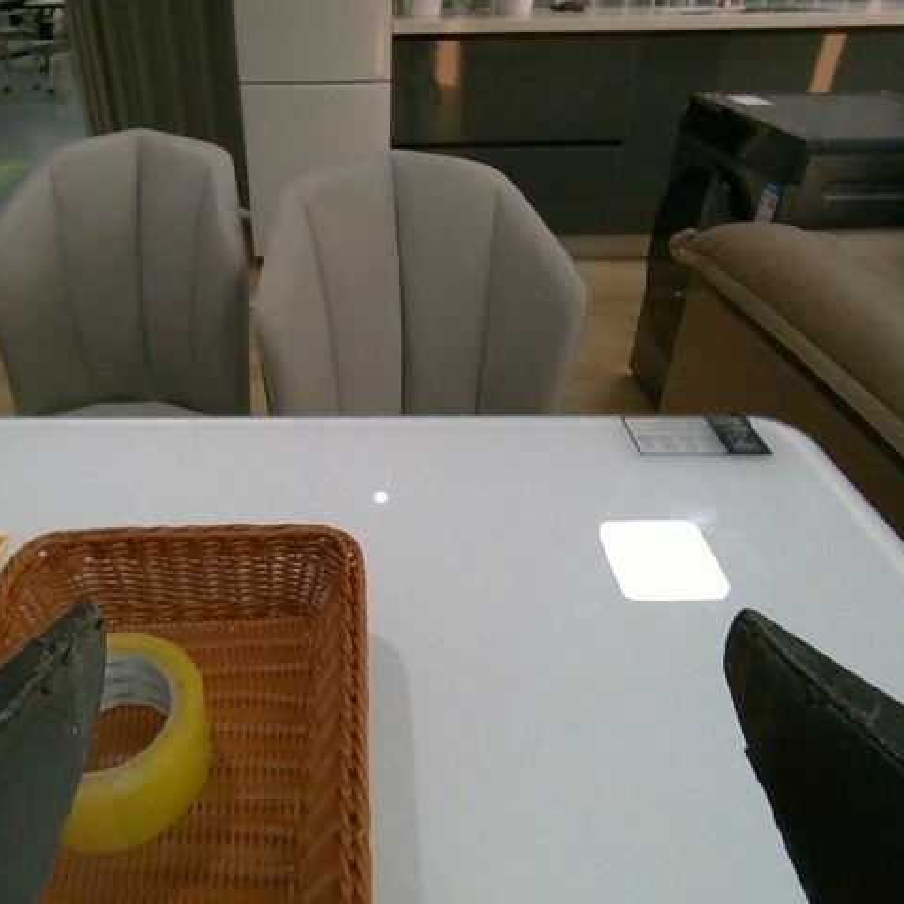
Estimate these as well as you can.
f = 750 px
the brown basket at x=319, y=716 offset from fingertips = 31 mm left, 302 mm down and 248 mm forward.
